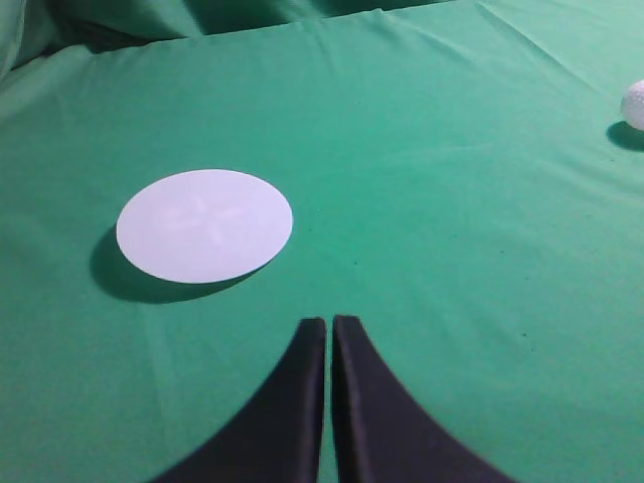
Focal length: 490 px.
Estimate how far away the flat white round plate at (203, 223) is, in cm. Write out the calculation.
Physical span ≈ 11.8 cm
Edges: (116, 226), (292, 226)
Span in pixels = 292 - 116 = 176 px
Depth = focal length * physical span / span in pixels = 490 * 11.8 / 176 = 32.9 cm
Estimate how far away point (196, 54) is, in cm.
60.8
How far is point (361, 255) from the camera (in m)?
0.319
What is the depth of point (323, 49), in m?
0.589
